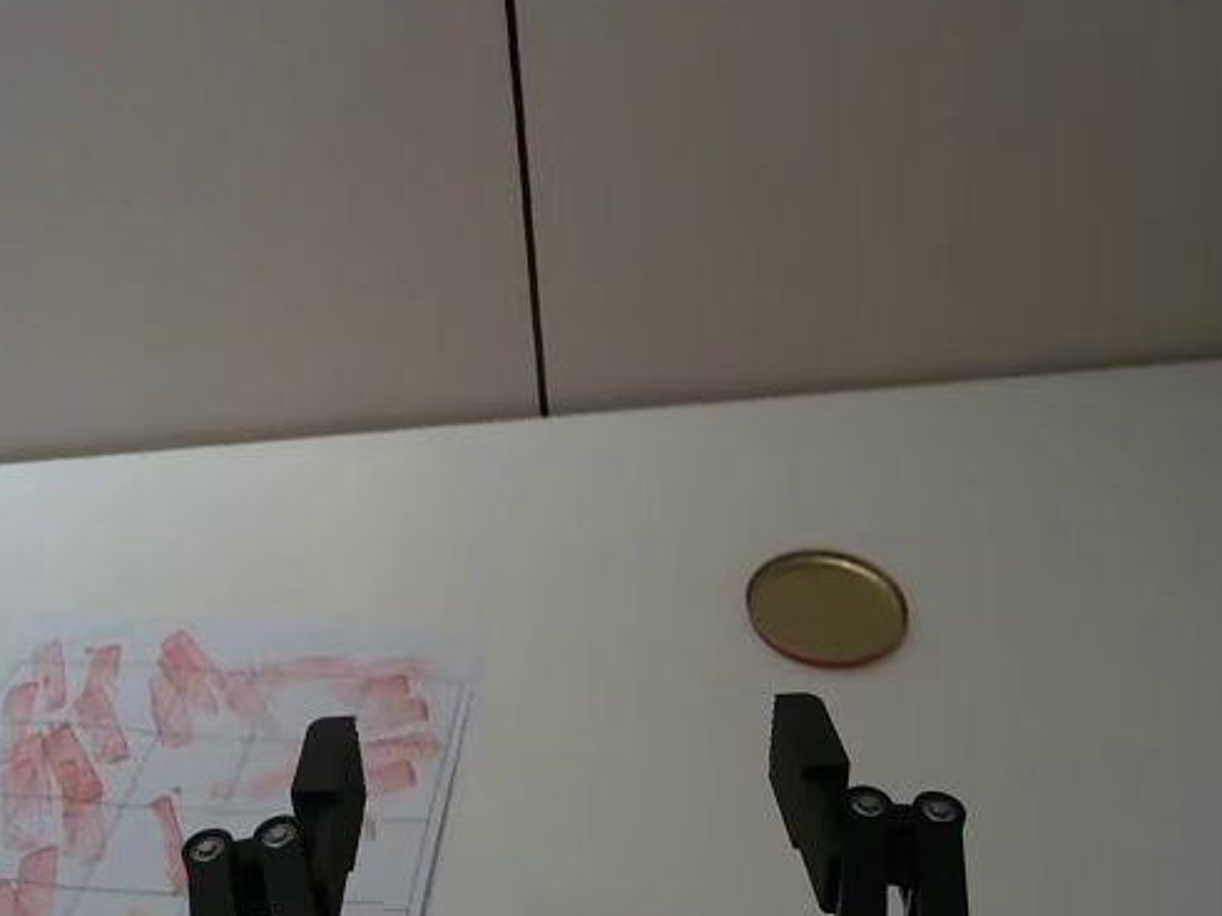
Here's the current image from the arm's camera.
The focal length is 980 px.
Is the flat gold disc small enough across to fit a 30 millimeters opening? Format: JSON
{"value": false}
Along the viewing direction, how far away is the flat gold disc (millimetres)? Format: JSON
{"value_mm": 404}
